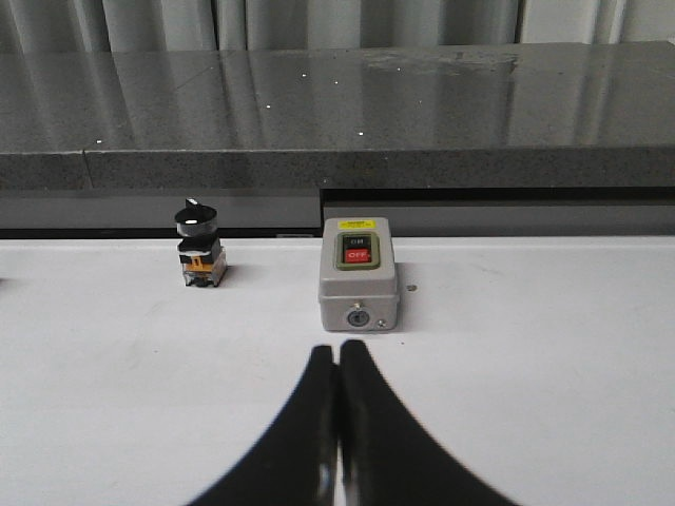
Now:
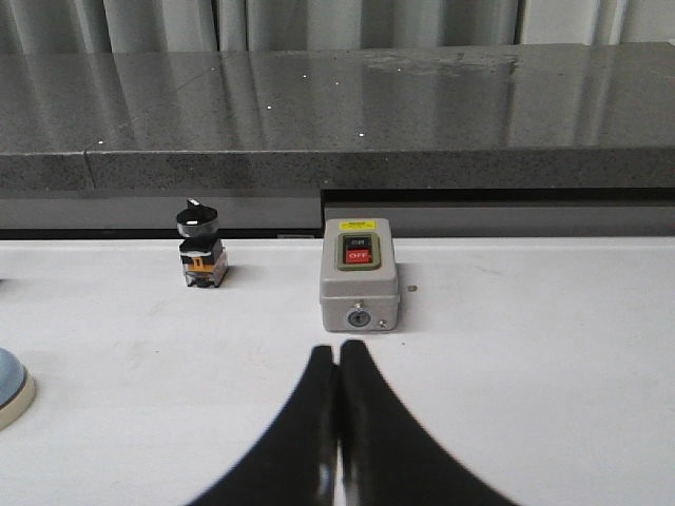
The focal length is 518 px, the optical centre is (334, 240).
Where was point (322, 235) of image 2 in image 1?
[321, 234]
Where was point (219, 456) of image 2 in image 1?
[218, 457]
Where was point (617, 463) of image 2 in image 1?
[617, 463]
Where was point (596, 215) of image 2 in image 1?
[596, 214]
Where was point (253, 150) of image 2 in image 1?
[252, 149]
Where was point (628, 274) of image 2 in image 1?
[627, 273]
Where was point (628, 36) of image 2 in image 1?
[627, 35]
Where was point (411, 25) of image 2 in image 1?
[411, 24]
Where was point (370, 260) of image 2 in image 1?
[369, 260]
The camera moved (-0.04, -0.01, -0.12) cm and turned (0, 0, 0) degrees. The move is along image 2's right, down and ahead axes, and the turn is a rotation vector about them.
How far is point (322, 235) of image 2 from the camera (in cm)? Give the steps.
In image 1: (321, 234)
Lens distortion: small
With the camera's turn undone = (321, 234) rotated by (0, 0, 0) degrees = (321, 234)
Shift in x = 321 - 322 = -1 px, too small to triangulate
Depth by eye ~ 54.7 cm
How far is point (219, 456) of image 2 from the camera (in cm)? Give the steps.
In image 1: (218, 457)
Lens distortion: small
With the camera's turn undone = (218, 457) rotated by (0, 0, 0) degrees = (218, 457)
Shift in x = 218 - 219 = -1 px, too small to triangulate
Depth by eye ~ 30.5 cm
